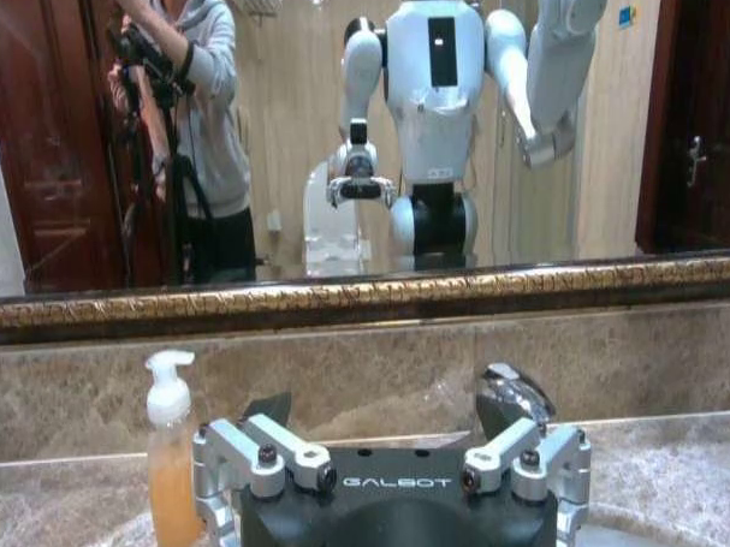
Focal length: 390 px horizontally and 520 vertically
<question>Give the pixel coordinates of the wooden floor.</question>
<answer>I can't tell, because I don't see any wooden floor.</answer>
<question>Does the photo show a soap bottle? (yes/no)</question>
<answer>yes</answer>
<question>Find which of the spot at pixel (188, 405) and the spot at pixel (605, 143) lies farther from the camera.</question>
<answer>the spot at pixel (605, 143)</answer>
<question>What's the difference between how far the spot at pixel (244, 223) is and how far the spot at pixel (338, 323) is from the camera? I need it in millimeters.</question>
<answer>966 millimeters</answer>
